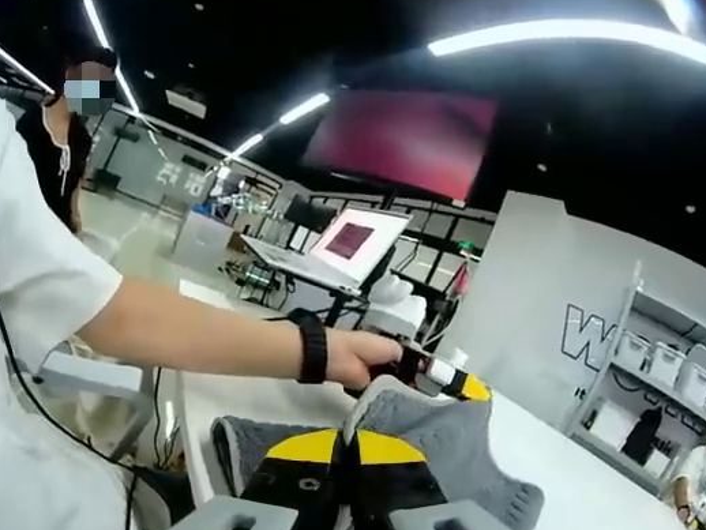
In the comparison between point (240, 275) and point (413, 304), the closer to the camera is point (413, 304).
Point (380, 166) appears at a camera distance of 0.77 m.
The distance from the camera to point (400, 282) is 0.34 m.
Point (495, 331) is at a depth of 2.47 m.
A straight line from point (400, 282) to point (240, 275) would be 3.94 m long.
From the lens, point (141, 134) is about 4.39 m away.
